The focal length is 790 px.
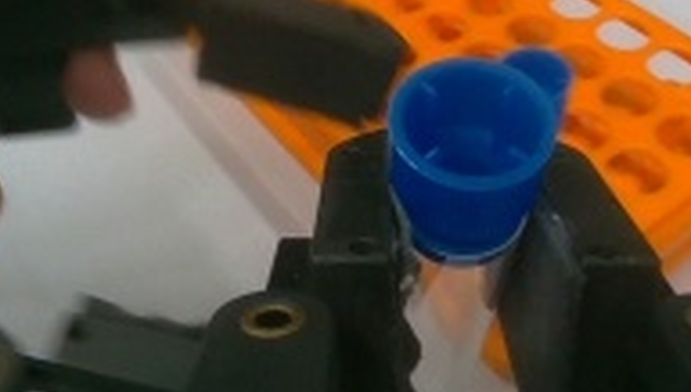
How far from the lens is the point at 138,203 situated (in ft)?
1.000

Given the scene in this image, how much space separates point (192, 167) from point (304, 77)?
0.166 metres

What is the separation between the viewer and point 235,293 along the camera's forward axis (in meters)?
0.274

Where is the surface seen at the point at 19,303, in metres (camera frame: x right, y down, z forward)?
(-0.115, 0.038, 0.282)

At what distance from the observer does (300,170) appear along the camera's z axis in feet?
1.001

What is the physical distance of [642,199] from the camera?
0.723 ft

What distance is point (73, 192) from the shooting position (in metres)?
0.312

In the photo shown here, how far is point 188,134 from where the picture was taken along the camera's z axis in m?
0.325

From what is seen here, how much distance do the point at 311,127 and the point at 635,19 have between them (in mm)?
120

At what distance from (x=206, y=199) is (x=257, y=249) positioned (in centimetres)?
3.3

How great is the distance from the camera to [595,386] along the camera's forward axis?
7.6 centimetres

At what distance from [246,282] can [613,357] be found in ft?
0.693

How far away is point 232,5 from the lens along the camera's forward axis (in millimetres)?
145

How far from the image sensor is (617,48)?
261 mm

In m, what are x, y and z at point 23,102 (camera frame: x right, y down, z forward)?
(-0.068, -0.020, 0.167)

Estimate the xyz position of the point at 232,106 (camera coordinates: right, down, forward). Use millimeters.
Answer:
(-48, -38, 332)

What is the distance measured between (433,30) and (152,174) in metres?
0.124
